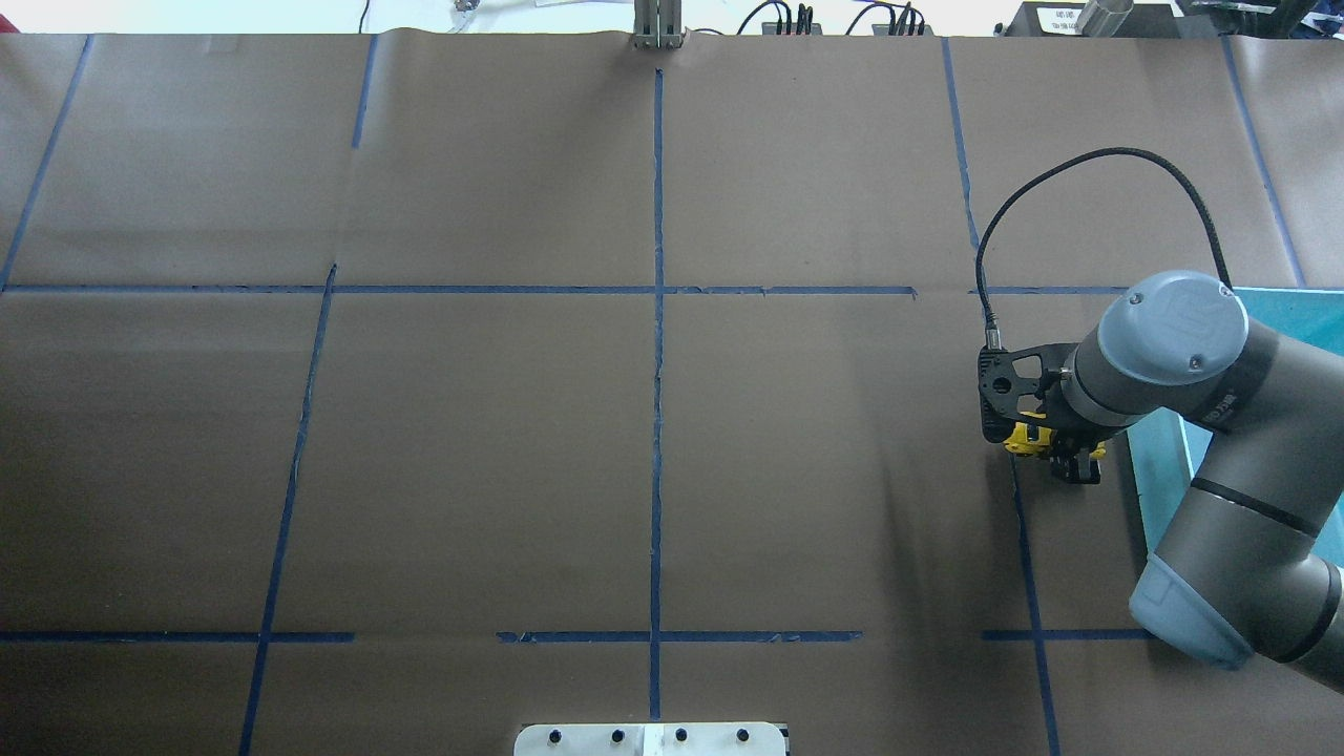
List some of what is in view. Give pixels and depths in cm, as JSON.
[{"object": "metal cylinder weight", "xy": [1096, 18], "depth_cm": 108.0}, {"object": "aluminium frame post", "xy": [658, 23], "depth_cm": 99.1}]
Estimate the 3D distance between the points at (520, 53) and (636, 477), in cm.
62.7
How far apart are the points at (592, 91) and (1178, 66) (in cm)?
81.8
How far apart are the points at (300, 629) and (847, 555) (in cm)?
57.7
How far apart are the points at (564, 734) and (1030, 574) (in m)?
0.510
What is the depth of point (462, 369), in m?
0.859
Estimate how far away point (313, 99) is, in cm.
99.2
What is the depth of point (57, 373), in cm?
85.2
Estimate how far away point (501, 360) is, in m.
0.864
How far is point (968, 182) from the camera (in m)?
0.959
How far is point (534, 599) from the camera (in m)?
0.767
